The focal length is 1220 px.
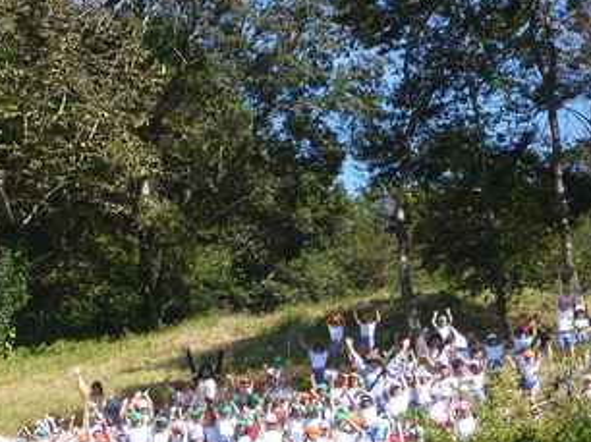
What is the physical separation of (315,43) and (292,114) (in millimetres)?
2534

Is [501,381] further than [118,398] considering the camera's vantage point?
No

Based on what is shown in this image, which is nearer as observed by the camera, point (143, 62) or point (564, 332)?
point (564, 332)

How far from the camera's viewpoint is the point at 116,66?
131ft

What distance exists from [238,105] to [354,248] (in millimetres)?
14297

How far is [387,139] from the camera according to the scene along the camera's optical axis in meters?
32.2

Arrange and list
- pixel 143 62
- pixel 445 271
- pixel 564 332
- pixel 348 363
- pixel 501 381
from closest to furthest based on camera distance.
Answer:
pixel 501 381 → pixel 564 332 → pixel 348 363 → pixel 445 271 → pixel 143 62

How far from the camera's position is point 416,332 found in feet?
99.8

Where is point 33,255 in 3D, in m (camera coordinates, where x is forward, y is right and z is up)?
(42.43, -9.16, -1.22)

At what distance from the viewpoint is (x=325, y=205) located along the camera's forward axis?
45904 mm

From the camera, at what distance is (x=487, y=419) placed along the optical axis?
1424 cm

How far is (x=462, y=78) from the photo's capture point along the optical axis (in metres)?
32.4

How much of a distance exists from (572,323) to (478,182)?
369 inches

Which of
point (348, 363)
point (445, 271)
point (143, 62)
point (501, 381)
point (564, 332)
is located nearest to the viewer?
point (501, 381)

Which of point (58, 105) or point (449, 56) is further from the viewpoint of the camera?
point (58, 105)

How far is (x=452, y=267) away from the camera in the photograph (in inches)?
1300

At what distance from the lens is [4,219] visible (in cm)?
4023

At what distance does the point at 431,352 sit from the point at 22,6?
21.8 m

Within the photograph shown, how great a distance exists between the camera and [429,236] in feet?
109

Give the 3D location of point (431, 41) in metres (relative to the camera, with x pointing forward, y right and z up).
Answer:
(31.96, 3.50, 4.61)

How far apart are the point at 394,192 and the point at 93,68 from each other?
1237cm

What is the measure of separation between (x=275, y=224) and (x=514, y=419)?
104ft

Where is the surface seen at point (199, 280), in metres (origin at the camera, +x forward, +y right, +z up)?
(42.51, -3.34, -2.09)
